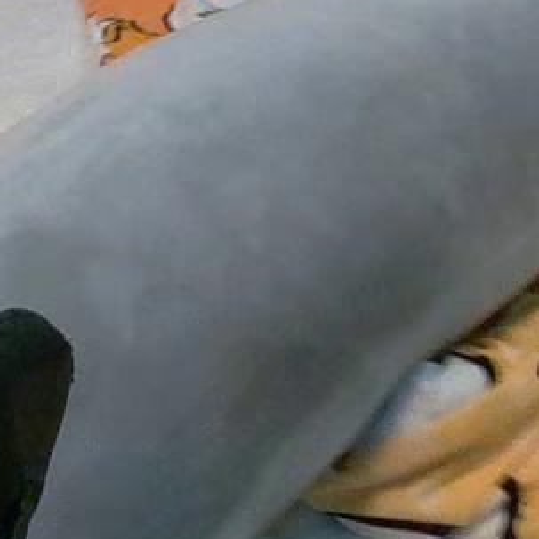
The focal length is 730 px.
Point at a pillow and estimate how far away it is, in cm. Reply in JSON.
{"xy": [281, 201], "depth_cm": 20.0}
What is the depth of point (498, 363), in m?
0.251
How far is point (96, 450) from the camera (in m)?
0.164
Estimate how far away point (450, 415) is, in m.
0.242
